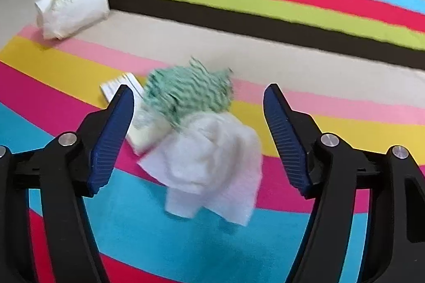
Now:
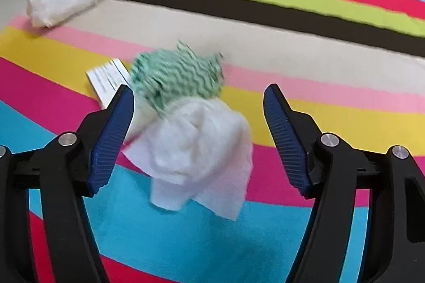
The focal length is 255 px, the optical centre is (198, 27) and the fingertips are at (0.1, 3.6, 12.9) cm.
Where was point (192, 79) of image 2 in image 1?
[205, 94]
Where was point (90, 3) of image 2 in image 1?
[101, 16]
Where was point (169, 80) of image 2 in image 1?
[184, 96]
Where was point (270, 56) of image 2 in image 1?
[275, 71]
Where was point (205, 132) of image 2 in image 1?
[220, 145]
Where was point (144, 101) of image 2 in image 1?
[159, 115]
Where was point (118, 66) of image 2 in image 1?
[132, 80]
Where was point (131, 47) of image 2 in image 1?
[144, 61]
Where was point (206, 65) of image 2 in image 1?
[217, 80]
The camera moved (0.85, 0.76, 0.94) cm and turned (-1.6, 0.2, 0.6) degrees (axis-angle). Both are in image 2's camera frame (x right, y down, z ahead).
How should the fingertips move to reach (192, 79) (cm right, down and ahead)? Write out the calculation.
Same point in image 1: (205, 94)
Lens distortion: small
With the camera's turn undone = (205, 94) rotated by (1.6, -0.2, -0.6) degrees = (205, 86)
Parallax in x = 205 − 192 = 13 px
Pixels from centre = 205 − 198 = 7 px
Depth = (focal length × move right − pixels from centre × move ahead) ÷ parallax = (255 × 0.85 − 7 × 0.94) ÷ 13 = (216.75 − 6.58) ÷ 13 = 210.17 ÷ 13 = 16.2 cm
Right of the camera = (x − centre x) × depth ÷ focal length = (192 − 198) × 16.2 ÷ 255 = -0.4 cm
Down from the camera = (y − centre y) × depth ÷ focal length = (79 − 27) × 16.2 ÷ 255 = 3.3 cm
Offset = (right, down, depth) − fingertips = (-0.4, 3.3, 16.2) − (0.1, 3.6, 12.9) = (-0.5, -0.3, 3.3) cm
Would the fingertips close on that exact spot? no
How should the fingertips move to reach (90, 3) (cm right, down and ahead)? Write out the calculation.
Same point in image 1: (101, 16)
Lens distortion: too large to triangulate
Depth by eye ≈ 27.5 cm
Right of the camera ≈ -12.5 cm
Down from the camera ≈ -2.8 cm
Offset = (right, down, depth) − fingertips = (-12.5, -2.8, 27.5) − (0.1, 3.6, 12.9) = (-12.6, -6.4, 14.6) cm
Would the fingertips close on that exact spot? no
